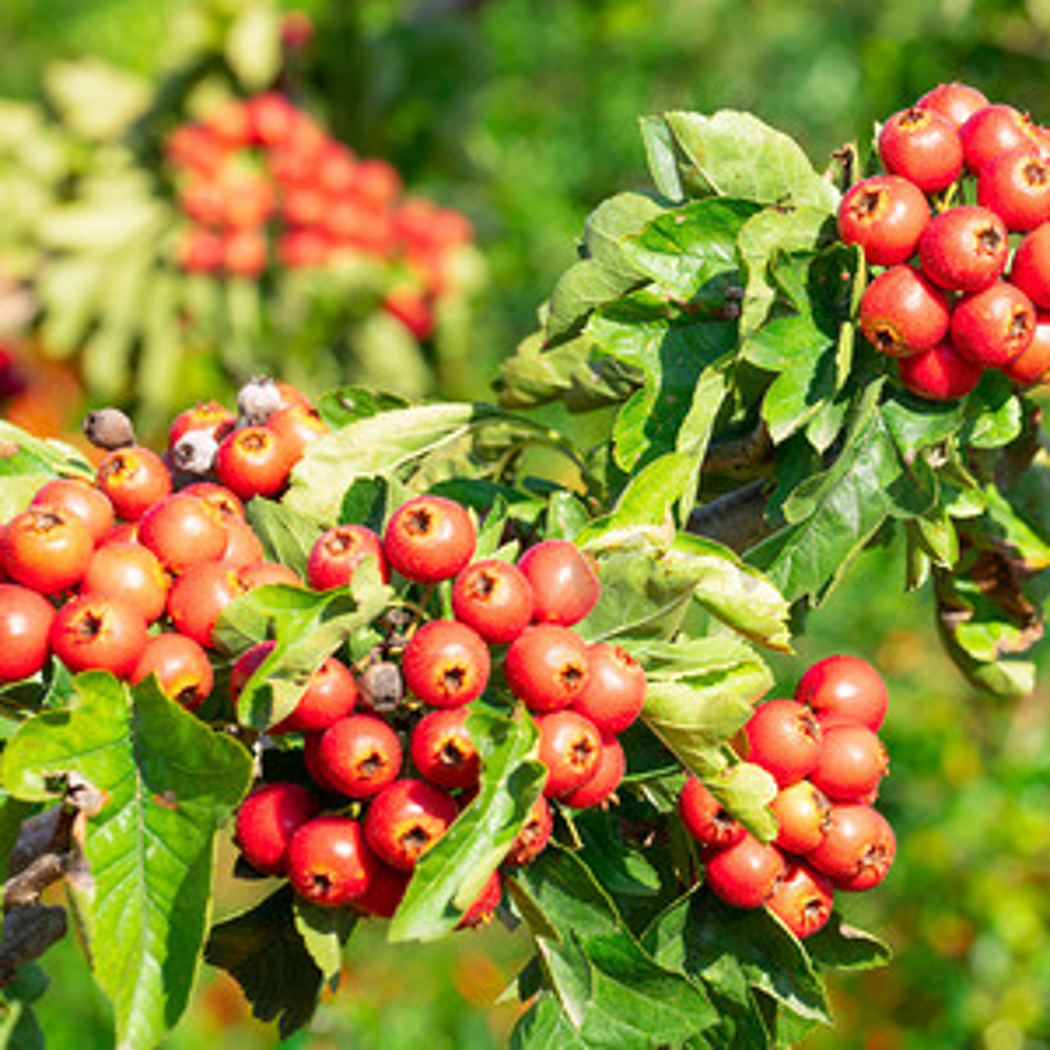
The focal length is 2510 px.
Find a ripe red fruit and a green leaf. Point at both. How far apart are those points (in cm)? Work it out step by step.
Ripe red fruit: at (883, 218), depth ≈ 39.0 cm
Green leaf: at (474, 831), depth ≈ 34.4 cm
Difference in the image plane ≈ 10.7 cm
Depth difference = 39.0 − 34.4 = 4.6 cm
Straight-line distance = √(difference in the image plane² + depth difference²) = √(10.7² + 4.6²) = 11.6 cm
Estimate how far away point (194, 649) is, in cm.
36.4
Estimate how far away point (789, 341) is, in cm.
39.2
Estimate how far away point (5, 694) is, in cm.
36.9
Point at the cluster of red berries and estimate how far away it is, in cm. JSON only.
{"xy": [425, 708], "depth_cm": 36.8}
